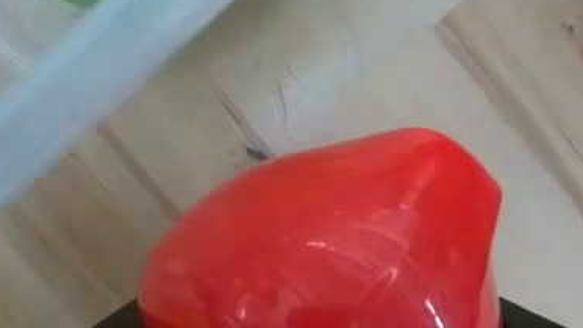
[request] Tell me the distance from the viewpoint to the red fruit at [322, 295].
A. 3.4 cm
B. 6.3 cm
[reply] B. 6.3 cm
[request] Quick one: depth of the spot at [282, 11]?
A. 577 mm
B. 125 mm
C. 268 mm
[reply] B. 125 mm
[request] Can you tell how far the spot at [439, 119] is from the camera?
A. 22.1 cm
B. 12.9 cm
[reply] B. 12.9 cm
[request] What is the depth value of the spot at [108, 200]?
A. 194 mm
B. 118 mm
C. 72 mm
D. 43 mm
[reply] B. 118 mm
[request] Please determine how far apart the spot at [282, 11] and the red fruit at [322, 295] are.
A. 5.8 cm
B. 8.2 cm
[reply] B. 8.2 cm
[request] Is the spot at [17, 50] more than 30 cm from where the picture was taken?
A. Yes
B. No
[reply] B. No
